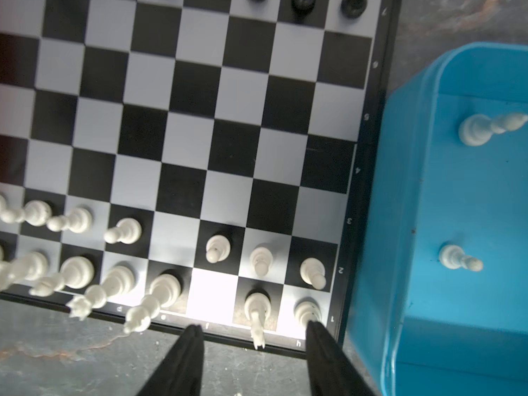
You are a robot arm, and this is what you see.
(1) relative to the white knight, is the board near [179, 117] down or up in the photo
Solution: Up
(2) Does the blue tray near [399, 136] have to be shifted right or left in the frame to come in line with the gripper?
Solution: Left
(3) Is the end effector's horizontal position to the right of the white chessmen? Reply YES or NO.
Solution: YES
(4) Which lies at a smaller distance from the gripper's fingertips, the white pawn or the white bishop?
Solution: The white pawn
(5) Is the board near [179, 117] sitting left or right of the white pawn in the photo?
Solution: Left
